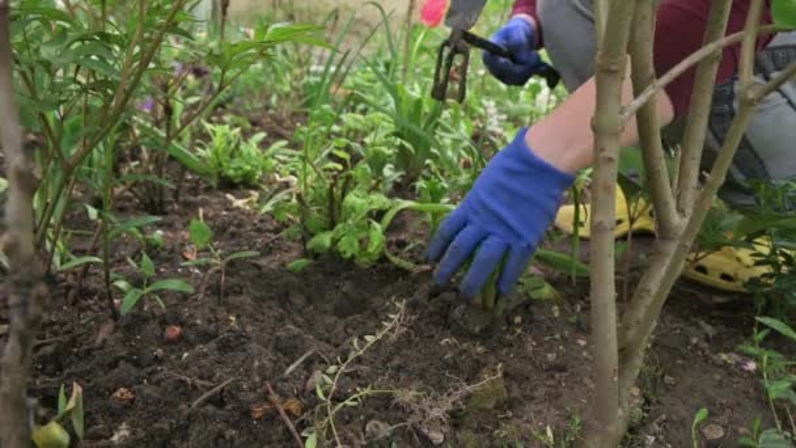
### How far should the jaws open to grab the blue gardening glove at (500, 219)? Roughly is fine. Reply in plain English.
The true width of the blue gardening glove at (500, 219) is 0.1 meters.

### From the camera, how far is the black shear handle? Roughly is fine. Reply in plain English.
Along the camera's viewing axis, the black shear handle is 1.9 meters out.

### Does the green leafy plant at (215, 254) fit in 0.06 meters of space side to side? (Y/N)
N

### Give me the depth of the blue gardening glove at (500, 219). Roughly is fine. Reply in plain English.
The estimated depth of the blue gardening glove at (500, 219) from the camera is 1.5 meters.

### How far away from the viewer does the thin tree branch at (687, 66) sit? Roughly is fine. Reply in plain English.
The thin tree branch at (687, 66) appears at a camera distance of 1.1 meters.

